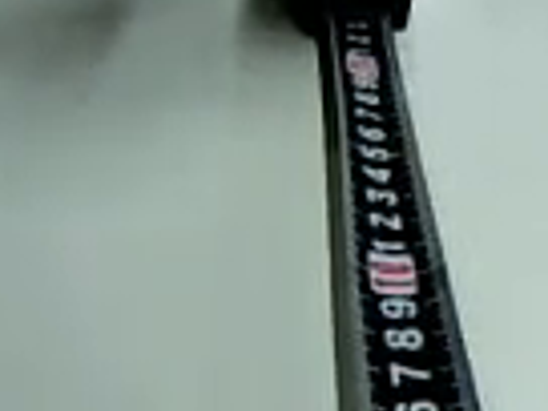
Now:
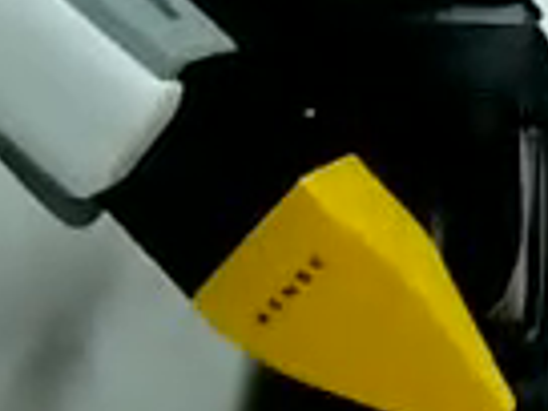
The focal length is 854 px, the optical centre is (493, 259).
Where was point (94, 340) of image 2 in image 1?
[141, 6]
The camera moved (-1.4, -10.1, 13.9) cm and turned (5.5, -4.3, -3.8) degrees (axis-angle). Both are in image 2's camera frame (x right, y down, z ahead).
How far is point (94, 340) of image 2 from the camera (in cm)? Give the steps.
In image 1: (141, 6)
Lens distortion: too large to triangulate
Depth: about 19.5 cm
